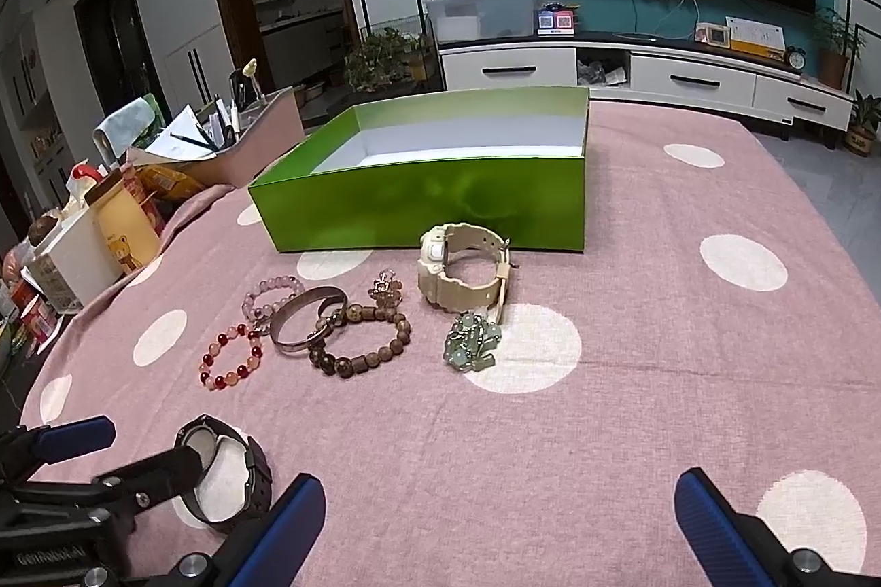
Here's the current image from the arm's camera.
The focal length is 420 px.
Not the length, the width: how wide is the watch @ (457, 295)? Use a full sentence. The real width of the watch @ (457, 295) is roughly 5.5 cm.
The green box @ (392, 169) from the watch @ (457, 295), distance? Use a full sentence. Between the green box @ (392, 169) and the watch @ (457, 295), the distance is 10.3 cm.
